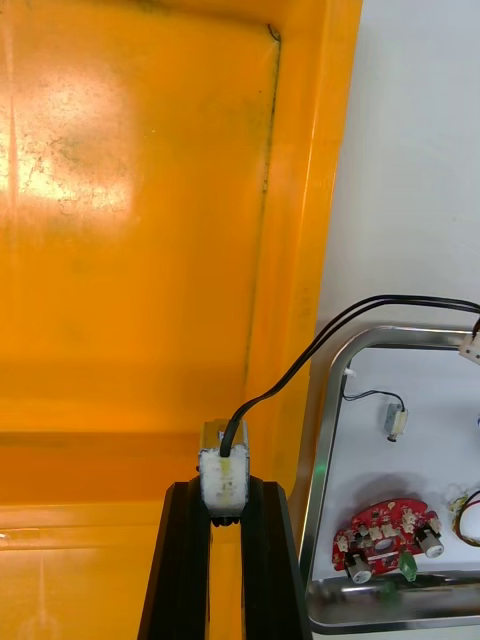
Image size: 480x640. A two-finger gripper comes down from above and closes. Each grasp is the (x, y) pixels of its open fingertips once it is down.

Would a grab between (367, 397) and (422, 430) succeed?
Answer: Yes

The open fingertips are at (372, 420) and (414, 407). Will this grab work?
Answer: Yes

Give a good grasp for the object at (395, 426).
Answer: [[373, 418], [411, 422]]

